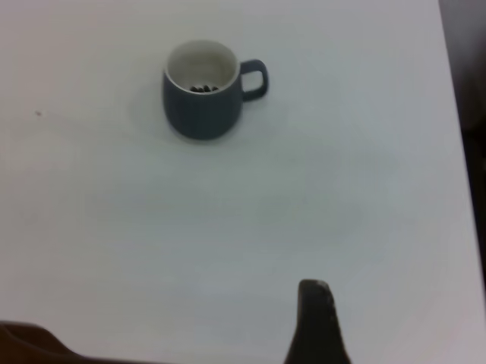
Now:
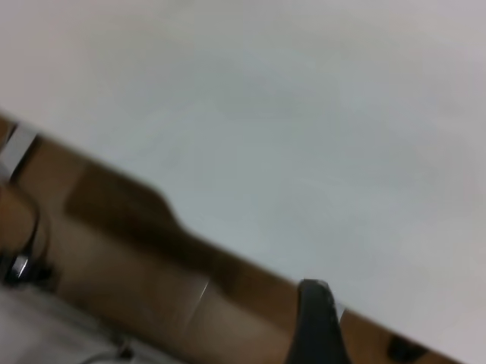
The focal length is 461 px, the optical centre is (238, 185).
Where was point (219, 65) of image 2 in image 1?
[72, 182]
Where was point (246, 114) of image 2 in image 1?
[111, 220]
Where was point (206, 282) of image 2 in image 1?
out of view
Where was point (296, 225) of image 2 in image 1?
[191, 311]
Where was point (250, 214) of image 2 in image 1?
[141, 317]
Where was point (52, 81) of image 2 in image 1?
out of view
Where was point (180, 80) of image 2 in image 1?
[35, 207]
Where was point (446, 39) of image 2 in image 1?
[269, 106]
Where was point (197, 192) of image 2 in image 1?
[81, 313]
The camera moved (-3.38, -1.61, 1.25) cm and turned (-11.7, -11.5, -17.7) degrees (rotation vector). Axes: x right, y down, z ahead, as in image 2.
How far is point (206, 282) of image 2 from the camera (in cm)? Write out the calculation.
Same point in image 1: out of view, so can't triangulate
Depth ≈ 140.3 cm
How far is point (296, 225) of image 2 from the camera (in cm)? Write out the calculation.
Same point in image 1: (191, 311)
Lens distortion: small
Without the rotation = (191, 311) rotated by (11.7, 11.5, 17.7) degrees = (262, 209)
Parallax in x = 262 - 296 = -34 px
Pixels from centre = 262 - 238 = 24 px
Depth = (focal length · move right - pixels from centre · move ahead) / parallax = (461 · (-3.38) - 24 · 1.25) / (-34) = (-1558.18 - 30) / (-34) = -1588.18 / (-34) = 46.7 cm
